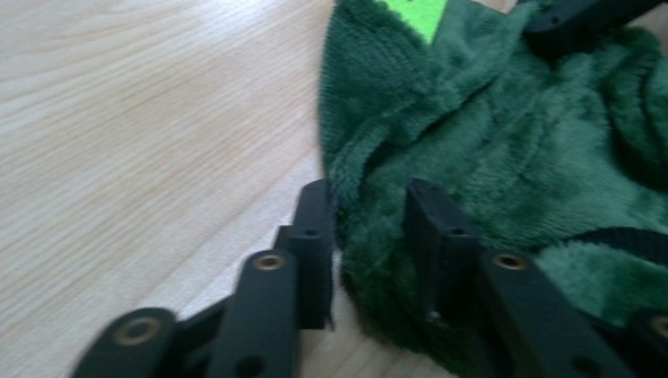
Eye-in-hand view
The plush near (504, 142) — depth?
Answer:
About 109mm.
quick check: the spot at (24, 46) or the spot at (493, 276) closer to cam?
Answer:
The spot at (493, 276).
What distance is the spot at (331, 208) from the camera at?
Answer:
About 89mm.
